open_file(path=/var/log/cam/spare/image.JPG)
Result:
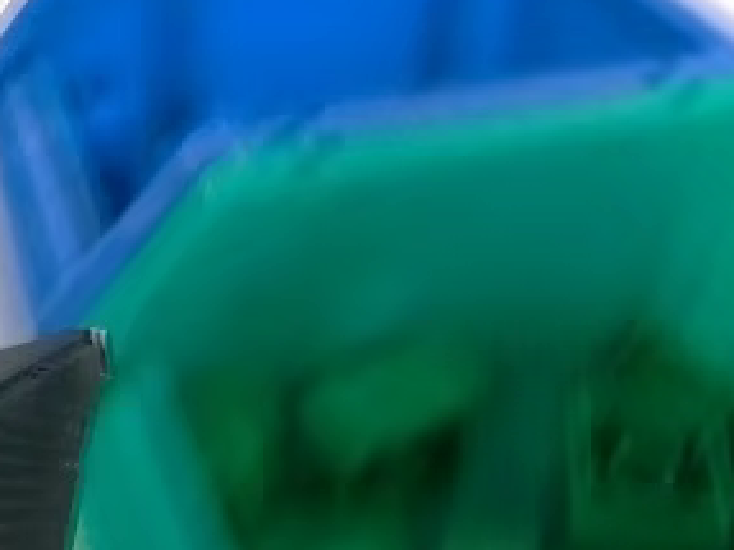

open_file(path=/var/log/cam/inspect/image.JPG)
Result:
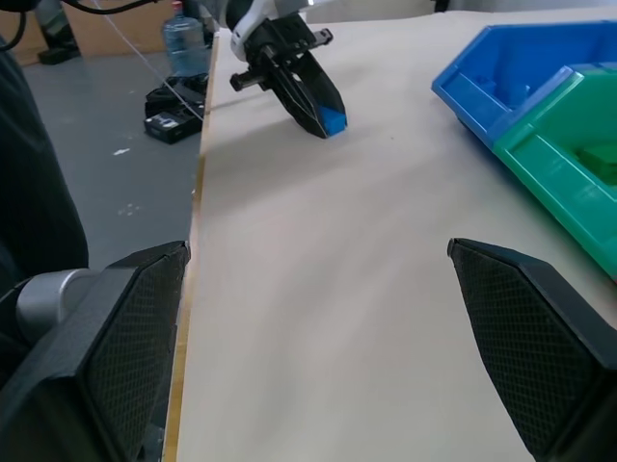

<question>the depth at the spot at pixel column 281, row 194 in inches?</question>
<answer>roughly 10.9 inches</answer>
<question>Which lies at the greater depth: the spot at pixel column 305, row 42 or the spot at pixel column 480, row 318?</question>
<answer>the spot at pixel column 305, row 42</answer>
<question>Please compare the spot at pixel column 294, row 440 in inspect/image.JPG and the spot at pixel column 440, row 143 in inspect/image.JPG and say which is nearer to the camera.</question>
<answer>the spot at pixel column 294, row 440 in inspect/image.JPG</answer>
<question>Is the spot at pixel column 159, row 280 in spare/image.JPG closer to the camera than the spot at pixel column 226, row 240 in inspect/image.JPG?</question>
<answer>yes</answer>
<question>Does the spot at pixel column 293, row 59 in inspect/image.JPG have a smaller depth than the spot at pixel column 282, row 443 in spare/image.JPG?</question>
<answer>no</answer>
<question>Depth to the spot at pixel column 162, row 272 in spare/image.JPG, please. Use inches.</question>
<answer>roughly 7.1 inches</answer>
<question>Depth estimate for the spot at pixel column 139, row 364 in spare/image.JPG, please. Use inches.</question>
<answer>roughly 7.4 inches</answer>
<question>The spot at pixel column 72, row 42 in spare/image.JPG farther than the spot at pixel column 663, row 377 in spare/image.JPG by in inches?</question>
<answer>roughly 1.8 inches</answer>
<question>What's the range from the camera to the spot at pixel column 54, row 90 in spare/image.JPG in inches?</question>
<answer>roughly 10.8 inches</answer>
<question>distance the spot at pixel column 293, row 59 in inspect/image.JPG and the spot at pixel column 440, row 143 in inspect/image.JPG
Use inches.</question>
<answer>roughly 5.7 inches</answer>
